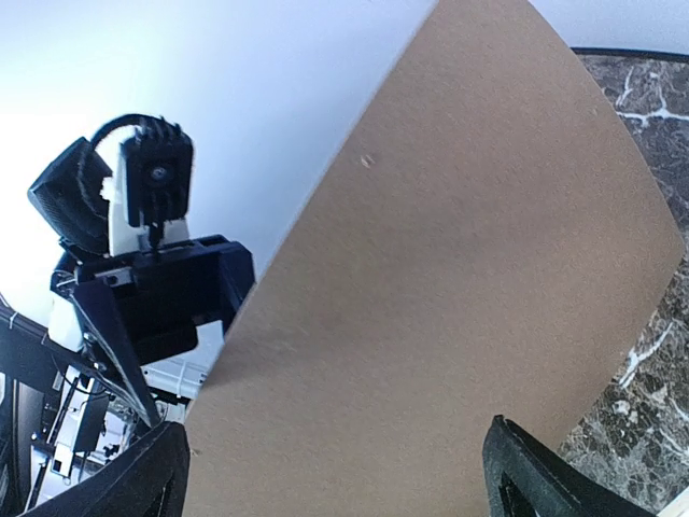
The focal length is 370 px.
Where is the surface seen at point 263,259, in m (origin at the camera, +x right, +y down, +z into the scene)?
(-0.136, -0.001, 0.694)

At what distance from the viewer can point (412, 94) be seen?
0.464 ft

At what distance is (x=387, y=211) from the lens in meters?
0.15

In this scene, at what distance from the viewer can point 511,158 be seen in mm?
162

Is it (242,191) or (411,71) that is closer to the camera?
(411,71)

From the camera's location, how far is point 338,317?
160mm

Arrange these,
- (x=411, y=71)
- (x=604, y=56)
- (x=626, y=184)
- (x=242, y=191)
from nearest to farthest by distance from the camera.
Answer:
(x=411, y=71) → (x=626, y=184) → (x=604, y=56) → (x=242, y=191)

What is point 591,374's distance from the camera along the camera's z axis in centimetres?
23.1

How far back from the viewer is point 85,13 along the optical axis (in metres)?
0.43

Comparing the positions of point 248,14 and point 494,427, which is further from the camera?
point 248,14

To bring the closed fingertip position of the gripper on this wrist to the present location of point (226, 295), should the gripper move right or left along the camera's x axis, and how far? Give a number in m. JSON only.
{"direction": "left", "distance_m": 0.064}

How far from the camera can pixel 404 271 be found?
162 mm

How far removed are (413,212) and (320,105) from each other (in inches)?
19.93

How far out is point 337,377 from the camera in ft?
0.55

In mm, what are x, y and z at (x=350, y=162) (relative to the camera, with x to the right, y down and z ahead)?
(6, -39, 143)

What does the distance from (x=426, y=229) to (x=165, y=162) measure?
12.6 cm

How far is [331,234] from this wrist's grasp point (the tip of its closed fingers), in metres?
0.08

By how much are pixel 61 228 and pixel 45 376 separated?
0.81m

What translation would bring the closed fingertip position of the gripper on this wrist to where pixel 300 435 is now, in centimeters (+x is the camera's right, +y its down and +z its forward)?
(-1.7, 3.6, 7.6)

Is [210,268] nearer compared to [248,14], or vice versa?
[210,268]

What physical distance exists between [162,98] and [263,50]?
0.614 feet

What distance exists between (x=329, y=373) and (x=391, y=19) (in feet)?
2.04

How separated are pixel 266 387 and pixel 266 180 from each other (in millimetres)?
518

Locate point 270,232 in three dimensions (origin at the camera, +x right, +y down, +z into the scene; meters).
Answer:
(-0.118, -0.050, 0.671)

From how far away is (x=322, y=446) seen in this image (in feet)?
0.57

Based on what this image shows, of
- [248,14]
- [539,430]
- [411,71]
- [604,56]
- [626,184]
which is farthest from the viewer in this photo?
[248,14]

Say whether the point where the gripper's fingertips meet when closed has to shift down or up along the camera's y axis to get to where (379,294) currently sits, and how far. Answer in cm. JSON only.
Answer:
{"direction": "up", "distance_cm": 3.6}
